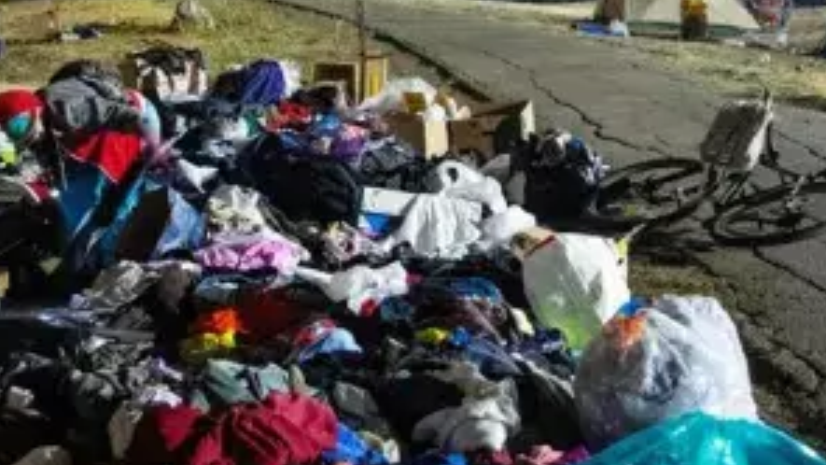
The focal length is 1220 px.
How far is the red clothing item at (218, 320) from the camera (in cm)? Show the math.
Edges: (194, 323), (241, 320)
Physical size ~ 22.3 cm
Size in the image = sqrt((241 - 194)**2 + (323 - 320)**2) = 47 px
Distance from the camera = focal length * physical size / size in the image = 1220 * 22.3 / 47 = 578.9 cm
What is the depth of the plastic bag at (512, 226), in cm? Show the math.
Edges: (482, 242), (533, 214)
Physical size ~ 34.0 cm
Size in the image = sqrt((533 - 482)**2 + (242 - 214)**2) = 58 px
Distance from the camera = focal length * physical size / size in the image = 1220 * 34.0 / 58 = 715.2 cm
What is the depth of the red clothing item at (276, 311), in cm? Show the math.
Edges: (233, 308), (310, 308)
Physical size ~ 36.3 cm
Size in the image = 310 - 233 = 77 px
Distance from the camera = focal length * physical size / size in the image = 1220 * 36.3 / 77 = 575.1 cm
